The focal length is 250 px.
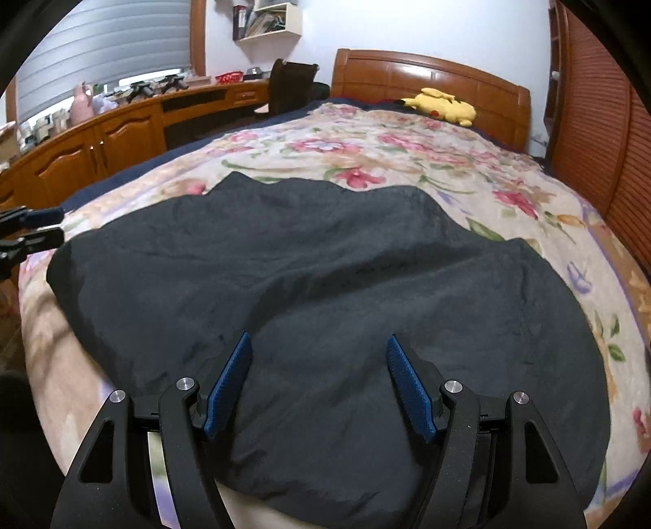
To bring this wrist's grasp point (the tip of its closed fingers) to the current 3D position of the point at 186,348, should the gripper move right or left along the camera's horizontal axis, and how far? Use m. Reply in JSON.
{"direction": "left", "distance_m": 0.076}

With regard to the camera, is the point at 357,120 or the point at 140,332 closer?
the point at 140,332

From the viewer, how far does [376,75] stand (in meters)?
1.34

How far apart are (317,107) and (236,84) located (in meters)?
0.58

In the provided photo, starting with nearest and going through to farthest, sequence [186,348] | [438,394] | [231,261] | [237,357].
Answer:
[438,394], [237,357], [186,348], [231,261]

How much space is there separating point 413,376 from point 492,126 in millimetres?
1841

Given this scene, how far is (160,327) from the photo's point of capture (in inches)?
5.13

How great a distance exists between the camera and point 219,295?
0.515 feet

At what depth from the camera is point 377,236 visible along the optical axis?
0.671ft

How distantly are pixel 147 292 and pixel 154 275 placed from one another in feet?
0.07

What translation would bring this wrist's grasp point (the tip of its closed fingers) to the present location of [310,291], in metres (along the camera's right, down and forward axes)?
(-0.006, -0.022, 0.036)

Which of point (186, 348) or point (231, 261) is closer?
point (186, 348)

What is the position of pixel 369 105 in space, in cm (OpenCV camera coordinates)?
(32.3, -103.8, 131.6)

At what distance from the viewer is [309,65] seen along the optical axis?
3.680 feet

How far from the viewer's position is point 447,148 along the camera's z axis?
82.9 centimetres

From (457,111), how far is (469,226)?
1.30 m

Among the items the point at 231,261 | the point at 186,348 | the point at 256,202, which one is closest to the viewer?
the point at 186,348

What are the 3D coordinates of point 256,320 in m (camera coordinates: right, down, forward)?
(-0.037, 0.030, 0.146)

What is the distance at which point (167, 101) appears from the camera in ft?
3.04

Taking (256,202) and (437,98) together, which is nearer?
(256,202)

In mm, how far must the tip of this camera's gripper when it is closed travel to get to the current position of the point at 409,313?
65

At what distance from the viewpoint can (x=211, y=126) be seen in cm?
129.9

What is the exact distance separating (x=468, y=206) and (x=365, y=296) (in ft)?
1.17

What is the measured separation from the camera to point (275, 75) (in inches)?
38.58

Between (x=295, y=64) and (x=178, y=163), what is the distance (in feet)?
3.23

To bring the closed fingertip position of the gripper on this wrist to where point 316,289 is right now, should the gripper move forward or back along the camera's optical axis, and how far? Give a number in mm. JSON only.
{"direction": "forward", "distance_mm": 37}

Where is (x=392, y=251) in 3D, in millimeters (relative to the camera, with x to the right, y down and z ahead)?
(58, -14, 192)
